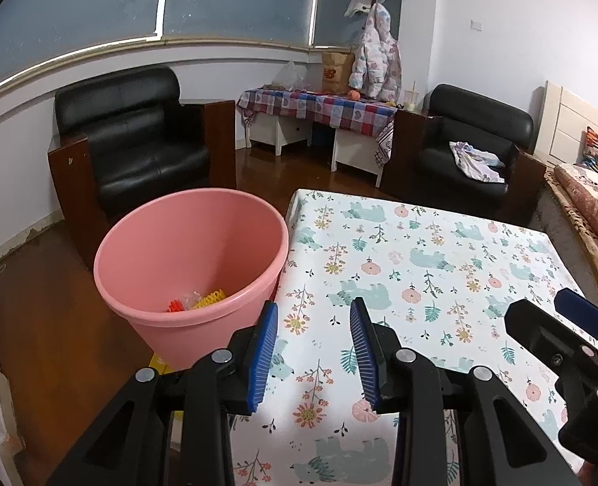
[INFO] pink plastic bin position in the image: (193, 265)
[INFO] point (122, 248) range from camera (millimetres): 275
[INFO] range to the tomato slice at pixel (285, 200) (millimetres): not found
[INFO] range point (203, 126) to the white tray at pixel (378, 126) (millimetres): not in view
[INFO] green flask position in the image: green flask not visible
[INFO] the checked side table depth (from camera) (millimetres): 1593
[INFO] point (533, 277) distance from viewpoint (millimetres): 285
